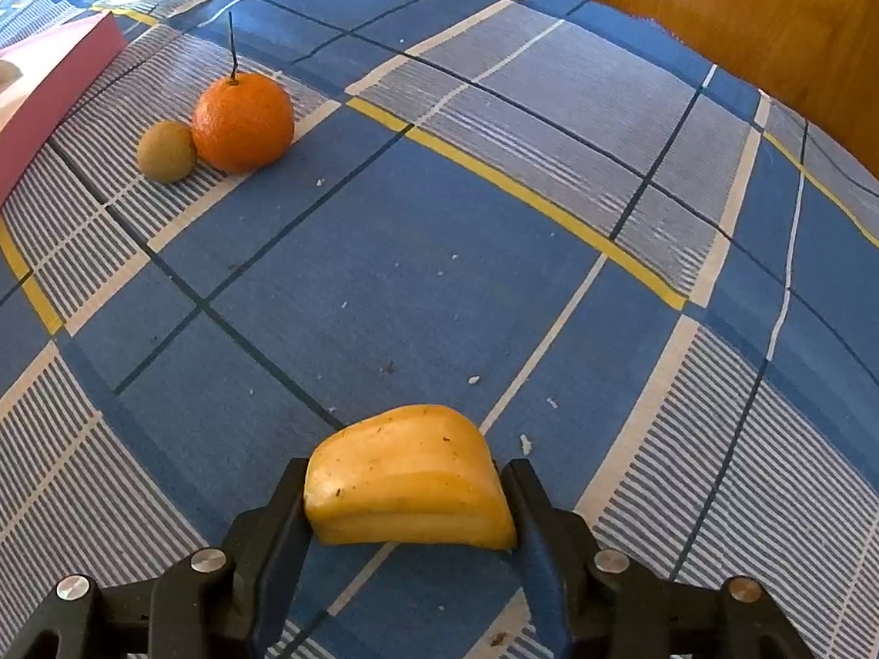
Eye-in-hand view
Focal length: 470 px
Question: Taking error as where the robot ended minus where it should be, in image x increasing rightward: if it should be at the small yellow fruit at 168,151 but ended at the yellow fruit wedge, is the error positive or negative? Return JSON.
Answer: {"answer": "positive"}

Question: If a vertical line is drawn on the image halfway between the small yellow fruit at 168,151 and the yellow fruit wedge, is the yellow fruit wedge to its left or right? Return JSON.
Answer: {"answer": "right"}

Question: Would the small yellow fruit at 168,151 lead if the small yellow fruit at 168,151 and the yellow fruit wedge got reeled in toward the camera together? Return JSON.
Answer: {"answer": "no"}

Question: If both were the same real size, which would look smaller in the photo: the yellow fruit wedge or the small yellow fruit at 168,151? Return JSON.
Answer: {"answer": "the small yellow fruit"}

